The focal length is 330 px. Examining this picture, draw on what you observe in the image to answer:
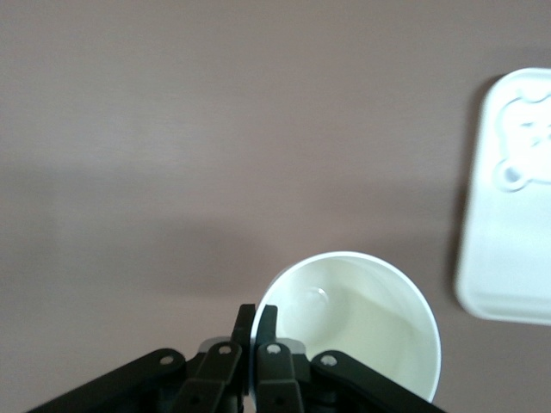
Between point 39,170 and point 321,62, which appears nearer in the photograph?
point 321,62

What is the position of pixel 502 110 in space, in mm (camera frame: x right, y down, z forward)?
(196, -87, 290)

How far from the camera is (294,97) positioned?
0.302 metres

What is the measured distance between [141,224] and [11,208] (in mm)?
133

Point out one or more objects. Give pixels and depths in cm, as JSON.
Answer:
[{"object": "cup", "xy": [370, 319], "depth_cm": 18.6}]

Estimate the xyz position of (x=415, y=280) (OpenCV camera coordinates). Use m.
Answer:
(0.130, 0.067, 0.316)

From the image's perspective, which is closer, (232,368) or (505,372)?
(232,368)

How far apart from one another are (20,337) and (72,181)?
17.5cm

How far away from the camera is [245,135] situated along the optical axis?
30.8cm

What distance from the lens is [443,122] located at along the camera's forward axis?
0.298m

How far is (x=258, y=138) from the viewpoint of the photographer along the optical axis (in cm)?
30.8

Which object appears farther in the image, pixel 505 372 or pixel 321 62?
pixel 505 372

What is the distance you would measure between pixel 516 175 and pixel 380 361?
231mm

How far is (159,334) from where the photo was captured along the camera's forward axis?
13.20 inches

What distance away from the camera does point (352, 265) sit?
0.630 ft

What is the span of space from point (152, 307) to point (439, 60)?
35.5 cm

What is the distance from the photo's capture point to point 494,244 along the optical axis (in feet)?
0.999

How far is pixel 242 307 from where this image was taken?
0.160 metres
